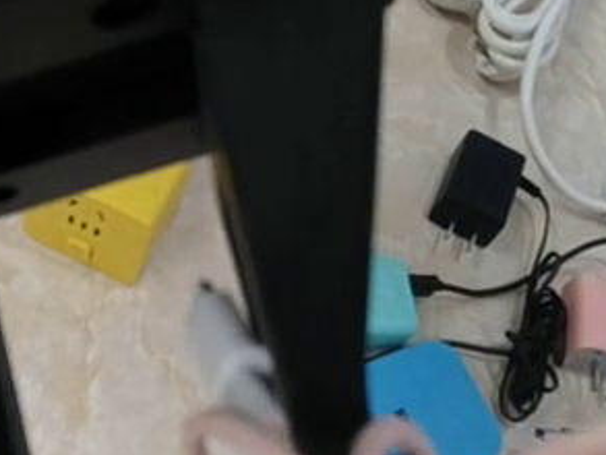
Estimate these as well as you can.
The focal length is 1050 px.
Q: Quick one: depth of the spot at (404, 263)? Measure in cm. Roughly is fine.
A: Looks like 50 cm.
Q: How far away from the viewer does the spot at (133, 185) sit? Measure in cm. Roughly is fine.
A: The depth is 44 cm.
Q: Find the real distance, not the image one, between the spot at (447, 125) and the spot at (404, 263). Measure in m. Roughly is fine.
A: Around 0.12 m, point to point.
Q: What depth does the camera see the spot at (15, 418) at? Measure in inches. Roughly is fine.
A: The camera is 6 in from the spot at (15, 418).
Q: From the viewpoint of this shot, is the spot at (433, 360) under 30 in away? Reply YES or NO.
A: YES
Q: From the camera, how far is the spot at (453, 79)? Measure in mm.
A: About 606 mm.
